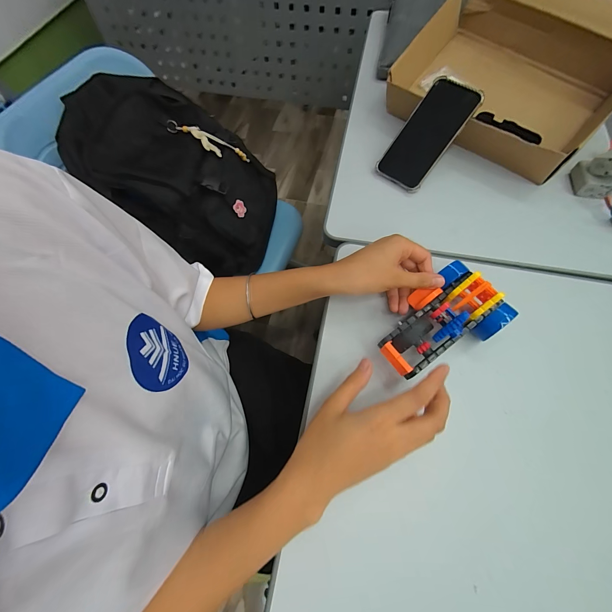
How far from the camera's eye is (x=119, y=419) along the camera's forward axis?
20.1 centimetres

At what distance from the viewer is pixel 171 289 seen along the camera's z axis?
0.323 metres

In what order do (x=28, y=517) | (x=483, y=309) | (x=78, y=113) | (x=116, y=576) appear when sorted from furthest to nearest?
(x=78, y=113) > (x=483, y=309) > (x=116, y=576) > (x=28, y=517)

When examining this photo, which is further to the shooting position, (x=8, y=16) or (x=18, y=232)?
(x=8, y=16)

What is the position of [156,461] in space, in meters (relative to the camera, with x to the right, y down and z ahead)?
(-0.123, 0.129, 0.233)

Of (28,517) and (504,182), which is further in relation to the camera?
(504,182)

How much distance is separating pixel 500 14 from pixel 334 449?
2.481ft

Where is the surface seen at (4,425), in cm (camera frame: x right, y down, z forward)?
(-13.8, 5.4, 12.9)

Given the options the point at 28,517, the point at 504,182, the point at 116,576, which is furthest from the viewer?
the point at 504,182

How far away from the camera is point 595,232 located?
0.410m

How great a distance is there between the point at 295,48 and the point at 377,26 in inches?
16.96

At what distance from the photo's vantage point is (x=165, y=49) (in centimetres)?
104.4

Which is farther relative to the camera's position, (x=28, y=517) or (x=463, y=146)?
(x=463, y=146)

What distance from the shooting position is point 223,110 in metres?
1.550

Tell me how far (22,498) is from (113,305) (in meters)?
0.118

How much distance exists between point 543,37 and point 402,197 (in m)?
0.357

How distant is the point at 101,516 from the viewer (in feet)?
0.622

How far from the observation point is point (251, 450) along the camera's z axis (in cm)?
41.2

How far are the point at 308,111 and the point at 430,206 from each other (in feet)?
4.603

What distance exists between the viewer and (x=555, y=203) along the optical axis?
43.5 centimetres

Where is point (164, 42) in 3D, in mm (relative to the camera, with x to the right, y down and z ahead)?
(-518, -963, 1030)

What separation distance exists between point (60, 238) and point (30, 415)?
0.350 feet

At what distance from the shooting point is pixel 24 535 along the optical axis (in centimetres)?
14.4
